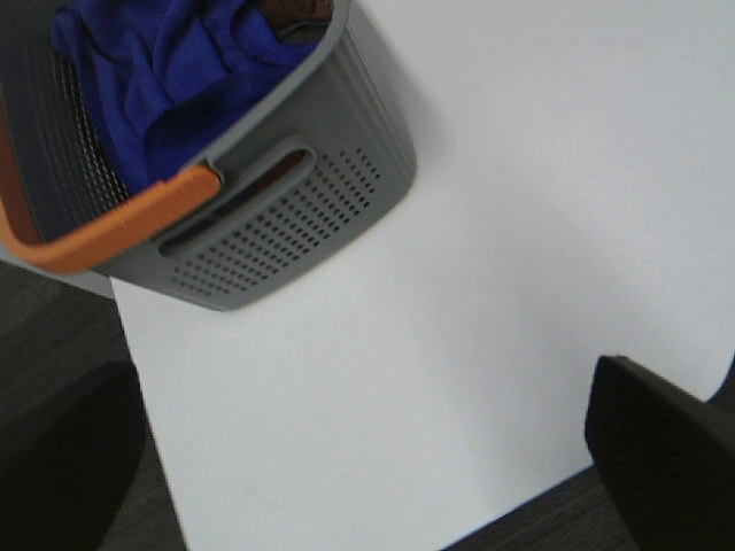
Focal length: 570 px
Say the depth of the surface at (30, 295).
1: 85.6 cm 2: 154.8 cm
2
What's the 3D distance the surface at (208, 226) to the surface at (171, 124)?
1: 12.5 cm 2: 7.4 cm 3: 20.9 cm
1
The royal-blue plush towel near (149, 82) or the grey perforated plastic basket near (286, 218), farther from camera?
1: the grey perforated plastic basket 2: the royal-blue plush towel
2
